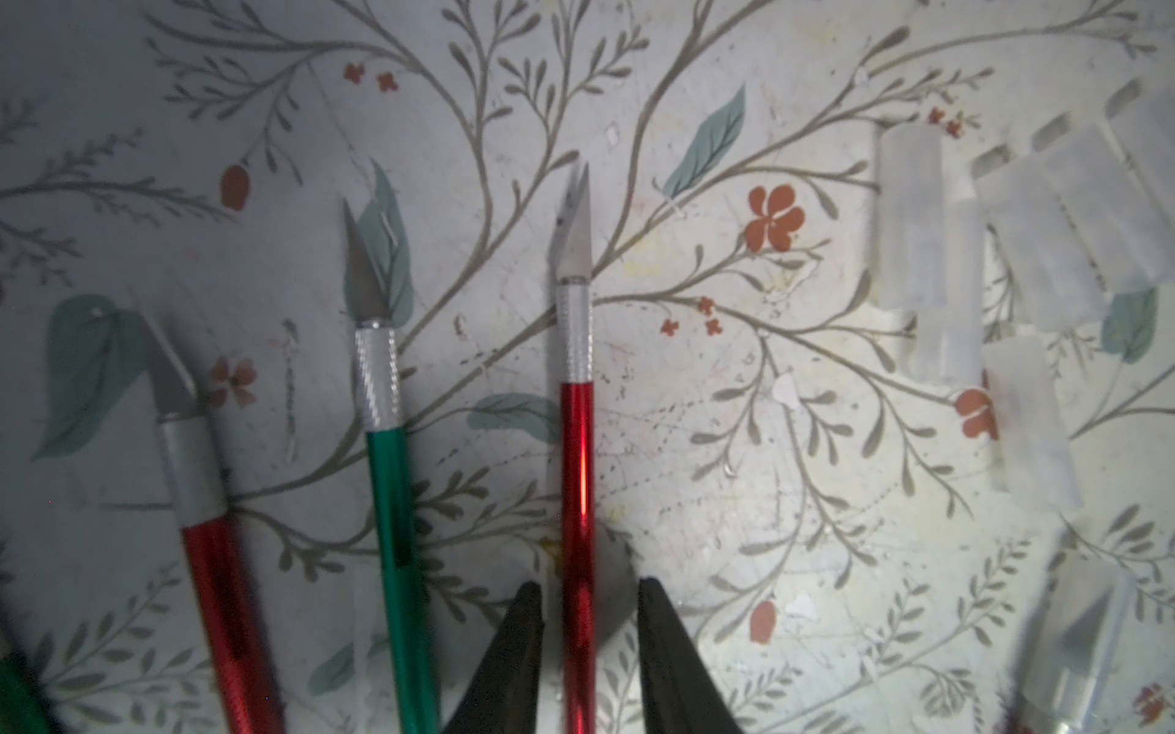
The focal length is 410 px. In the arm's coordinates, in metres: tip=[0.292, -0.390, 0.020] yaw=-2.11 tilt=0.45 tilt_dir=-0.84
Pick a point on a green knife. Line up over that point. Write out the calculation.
Green knife: pixel (390, 484)
Where the gripper would land: (586, 599)
Gap right in the picture ≈ -0.041 m
Gap up in the picture ≈ 0.028 m
Picture right, in the arm's axes = (cos(yaw), sin(yaw)) = (cos(-2.11), sin(-2.11)) = (-0.513, -0.858)
Picture up, in the arm's axes = (-sin(yaw), cos(yaw)) = (0.858, -0.513)
Move = gap right × picture right + gap up × picture up = -0.041 × (-0.513, -0.858) + 0.028 × (0.858, -0.513) = (0.045, 0.021) m
Target = tip + move = (0.292, -0.390) + (0.045, 0.021) = (0.337, -0.369) m
Distance to move = √(0.045² + 0.021²) = 0.050 m
Lined up to begin with (within 0.02 m)? 0.050 ≥ 0.02, so no
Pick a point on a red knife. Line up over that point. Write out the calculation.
Red knife: pixel (579, 484)
Where the gripper would land: (586, 599)
Gap right in the picture ≈ -0.002 m
Gap up in the picture ≈ 0.026 m
Picture right, in the arm's axes = (cos(yaw), sin(yaw)) = (cos(-2.11), sin(-2.11)) = (-0.513, -0.858)
Picture up, in the arm's axes = (-sin(yaw), cos(yaw)) = (0.858, -0.513)
Move = gap right × picture right + gap up × picture up = -0.002 × (-0.513, -0.858) + 0.026 × (0.858, -0.513) = (0.023, -0.012) m
Target = tip + move = (0.292, -0.390) + (0.023, -0.012) = (0.315, -0.402) m
Distance to move = √(0.023² + (-0.012)²) = 0.026 m
Lined up to begin with (within 0.02 m)? 0.026 ≥ 0.02, so no
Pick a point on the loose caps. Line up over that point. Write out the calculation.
Loose caps: pixel (910, 215)
Where the gripper would land: (586, 599)
Gap right in the picture ≈ 0.079 m
Gap up in the picture ≈ 0.084 m
Picture right, in the arm's axes = (cos(yaw), sin(yaw)) = (cos(-2.11), sin(-2.11)) = (-0.513, -0.858)
Picture up, in the arm's axes = (-sin(yaw), cos(yaw)) = (0.858, -0.513)
Move = gap right × picture right + gap up × picture up = 0.079 × (-0.513, -0.858) + 0.084 × (0.858, -0.513) = (0.032, -0.111) m
Target = tip + move = (0.292, -0.390) + (0.032, -0.111) = (0.324, -0.501) m
Distance to move = √(0.032² + (-0.111)²) = 0.116 m
Lined up to begin with (within 0.02 m)? 0.116 ≥ 0.02, so no
